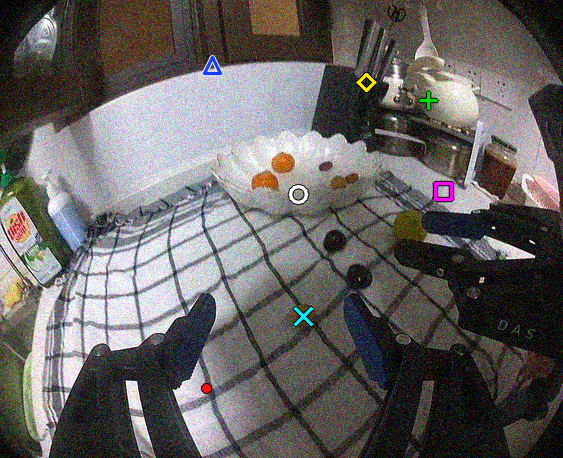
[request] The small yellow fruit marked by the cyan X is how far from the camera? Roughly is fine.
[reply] approximately 18cm
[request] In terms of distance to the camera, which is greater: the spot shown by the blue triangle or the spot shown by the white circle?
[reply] the spot shown by the blue triangle
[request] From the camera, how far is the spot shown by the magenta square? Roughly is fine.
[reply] approximately 35cm
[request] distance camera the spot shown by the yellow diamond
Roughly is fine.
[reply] approximately 31cm
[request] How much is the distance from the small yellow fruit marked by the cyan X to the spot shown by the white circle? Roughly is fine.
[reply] approximately 14cm
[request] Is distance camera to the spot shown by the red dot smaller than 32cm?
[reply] yes
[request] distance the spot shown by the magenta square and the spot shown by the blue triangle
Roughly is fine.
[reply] approximately 59cm
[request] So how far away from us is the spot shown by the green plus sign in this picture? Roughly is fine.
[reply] approximately 32cm
